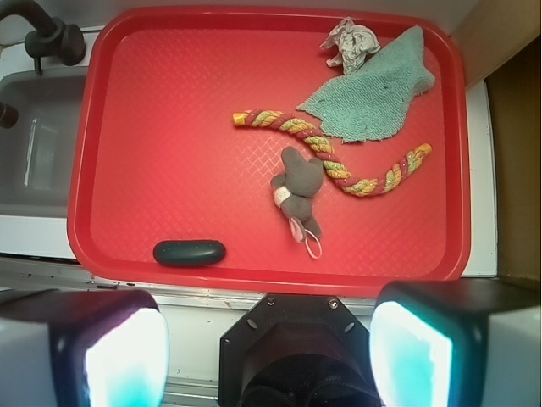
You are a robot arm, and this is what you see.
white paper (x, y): (349,41)
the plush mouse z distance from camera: 11.1 inches
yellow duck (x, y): not in the image
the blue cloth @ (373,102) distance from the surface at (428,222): 5.7 inches
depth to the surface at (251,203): 12.3 inches
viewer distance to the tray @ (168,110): 12.8 inches
